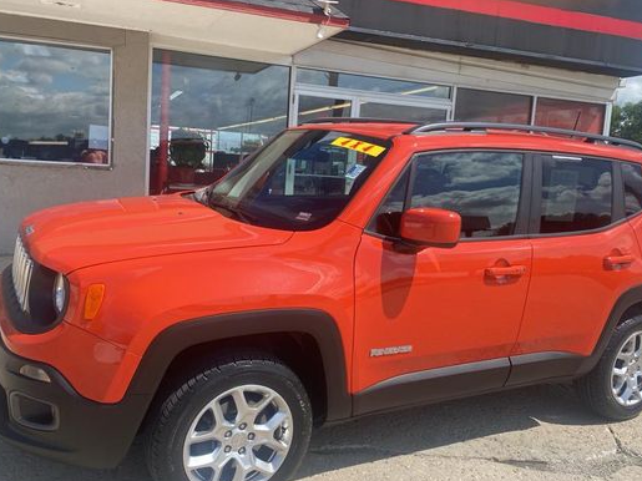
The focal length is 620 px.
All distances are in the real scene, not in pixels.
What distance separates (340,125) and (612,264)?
1777 mm

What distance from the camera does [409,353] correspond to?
2991 mm

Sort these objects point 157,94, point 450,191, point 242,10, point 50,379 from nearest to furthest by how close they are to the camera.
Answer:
point 50,379
point 450,191
point 242,10
point 157,94

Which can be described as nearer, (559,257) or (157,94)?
(559,257)

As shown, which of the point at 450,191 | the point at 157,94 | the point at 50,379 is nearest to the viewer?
the point at 50,379

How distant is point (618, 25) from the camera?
9.89 meters

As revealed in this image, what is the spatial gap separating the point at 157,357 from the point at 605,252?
2.55 meters

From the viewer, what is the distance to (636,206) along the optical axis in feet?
12.4

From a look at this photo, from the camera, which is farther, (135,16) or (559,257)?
(135,16)

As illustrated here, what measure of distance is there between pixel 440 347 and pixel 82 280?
1.71m

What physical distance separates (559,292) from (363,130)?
4.58ft

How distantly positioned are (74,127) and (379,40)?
4.25 meters

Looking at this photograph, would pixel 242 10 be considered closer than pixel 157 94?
Yes

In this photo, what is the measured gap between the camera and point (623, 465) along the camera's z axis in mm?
3410

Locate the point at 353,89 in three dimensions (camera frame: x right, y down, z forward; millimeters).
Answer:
(473, -2205, 8978)

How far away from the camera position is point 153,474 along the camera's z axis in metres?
2.56

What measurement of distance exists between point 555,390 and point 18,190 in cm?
622

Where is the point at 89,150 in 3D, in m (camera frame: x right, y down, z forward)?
(-2.86, -1.12, 7.63)

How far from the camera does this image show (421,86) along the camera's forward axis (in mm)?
9422

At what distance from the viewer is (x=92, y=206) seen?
355 centimetres

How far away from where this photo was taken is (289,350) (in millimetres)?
2900

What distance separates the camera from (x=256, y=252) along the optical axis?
2.65 metres

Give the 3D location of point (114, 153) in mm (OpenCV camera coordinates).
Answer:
(-2566, -1075, 7657)
